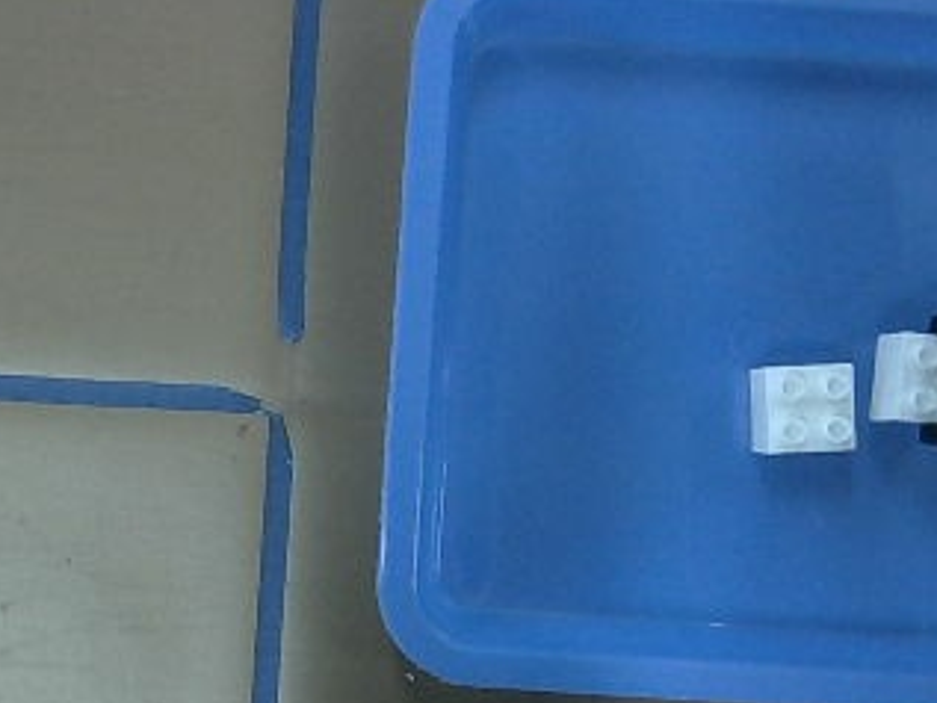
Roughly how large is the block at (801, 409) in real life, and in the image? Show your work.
True span ≈ 3.6 cm
Opposite edges: (752, 409), (852, 409)
Span in the image = 852 − 752 = 100 px
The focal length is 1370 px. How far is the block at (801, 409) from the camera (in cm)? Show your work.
Depth = focal length × true span ÷ span in the image = 1370 × 3.6 ÷ 100 = 49.3 cm
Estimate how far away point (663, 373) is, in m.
0.519
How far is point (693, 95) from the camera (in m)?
0.515
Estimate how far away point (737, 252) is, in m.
0.517
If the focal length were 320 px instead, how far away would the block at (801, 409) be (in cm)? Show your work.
Depth = focal length × true span ÷ span in the image = 320 × 3.6 ÷ 100 = 11.5 cm
